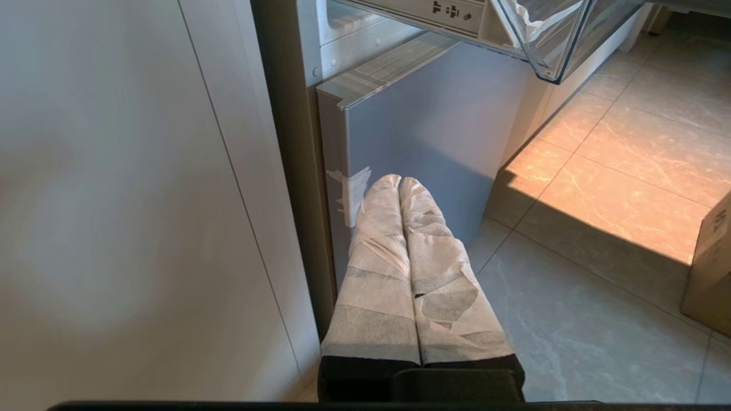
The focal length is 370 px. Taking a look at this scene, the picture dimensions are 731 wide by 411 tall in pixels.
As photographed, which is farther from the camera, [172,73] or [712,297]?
[712,297]

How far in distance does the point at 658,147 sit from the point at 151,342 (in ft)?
6.557

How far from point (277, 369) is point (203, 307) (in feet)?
1.106

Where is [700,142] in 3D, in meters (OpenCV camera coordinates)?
(1.488, -0.291, 1.658)

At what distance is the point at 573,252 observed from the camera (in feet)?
4.059

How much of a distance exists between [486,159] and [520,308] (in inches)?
19.10

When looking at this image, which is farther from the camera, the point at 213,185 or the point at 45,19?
the point at 213,185

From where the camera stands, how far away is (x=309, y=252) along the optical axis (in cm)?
62.8

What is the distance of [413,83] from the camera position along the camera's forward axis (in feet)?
1.520

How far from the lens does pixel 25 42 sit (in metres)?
0.232

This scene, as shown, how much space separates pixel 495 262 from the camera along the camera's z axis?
3.955 feet

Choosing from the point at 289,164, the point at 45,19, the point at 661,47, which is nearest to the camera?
the point at 45,19

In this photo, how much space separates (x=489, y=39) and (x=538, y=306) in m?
0.968

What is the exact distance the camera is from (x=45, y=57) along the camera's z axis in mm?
242

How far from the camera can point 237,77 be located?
1.175 ft

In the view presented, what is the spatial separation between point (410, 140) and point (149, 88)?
332 mm

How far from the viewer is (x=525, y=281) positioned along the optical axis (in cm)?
115.5

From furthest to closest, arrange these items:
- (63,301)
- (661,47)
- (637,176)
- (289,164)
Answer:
(661,47), (637,176), (289,164), (63,301)

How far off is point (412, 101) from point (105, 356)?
1.502 feet

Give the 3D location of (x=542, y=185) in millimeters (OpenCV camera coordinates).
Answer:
(691, -92, 1461)

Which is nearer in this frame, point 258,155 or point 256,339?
point 258,155

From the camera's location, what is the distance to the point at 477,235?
1.281m

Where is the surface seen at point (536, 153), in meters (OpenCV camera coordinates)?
(0.728, -0.235, 1.598)
